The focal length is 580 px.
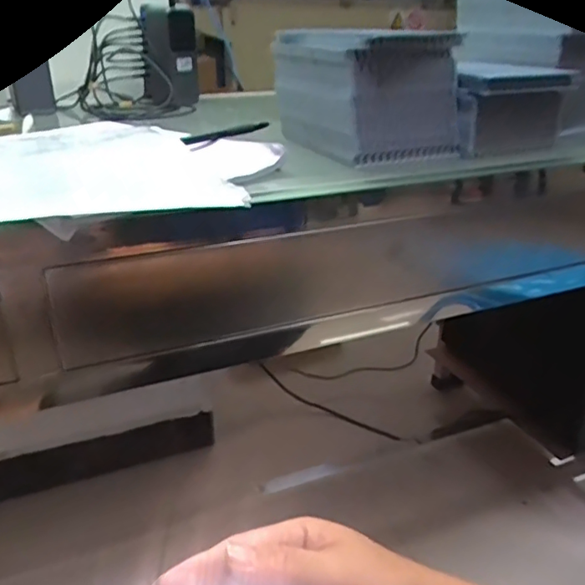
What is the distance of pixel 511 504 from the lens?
1.130m

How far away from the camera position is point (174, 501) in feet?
3.995

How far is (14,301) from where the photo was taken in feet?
1.328

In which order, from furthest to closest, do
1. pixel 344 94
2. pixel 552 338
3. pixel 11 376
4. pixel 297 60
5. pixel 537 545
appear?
pixel 537 545, pixel 552 338, pixel 297 60, pixel 344 94, pixel 11 376

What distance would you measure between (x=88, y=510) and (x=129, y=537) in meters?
0.105

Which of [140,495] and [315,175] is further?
[140,495]

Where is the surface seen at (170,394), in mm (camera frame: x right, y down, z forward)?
(-249, 208, 1181)

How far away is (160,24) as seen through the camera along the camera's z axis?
0.801 m

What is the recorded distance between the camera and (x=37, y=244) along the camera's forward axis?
0.395 m

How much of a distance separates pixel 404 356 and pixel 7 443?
88.4 cm

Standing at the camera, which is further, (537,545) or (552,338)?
(537,545)

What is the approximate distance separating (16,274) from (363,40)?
13.05 inches

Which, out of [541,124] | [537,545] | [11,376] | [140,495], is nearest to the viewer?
[11,376]

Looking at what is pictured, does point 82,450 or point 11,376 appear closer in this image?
point 11,376

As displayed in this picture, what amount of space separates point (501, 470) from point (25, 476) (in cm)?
93.4

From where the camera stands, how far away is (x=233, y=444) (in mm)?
1231

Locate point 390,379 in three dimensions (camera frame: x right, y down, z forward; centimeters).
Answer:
(24.9, 22.1, 146.0)

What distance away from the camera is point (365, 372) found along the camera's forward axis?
1.469m

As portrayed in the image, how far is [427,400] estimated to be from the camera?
1473 mm

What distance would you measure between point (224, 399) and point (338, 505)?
1.102 ft

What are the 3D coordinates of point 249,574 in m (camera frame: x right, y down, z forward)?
(-0.021, 0.138, 0.282)

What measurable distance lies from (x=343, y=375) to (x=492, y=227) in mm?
598

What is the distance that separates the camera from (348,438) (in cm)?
131.1
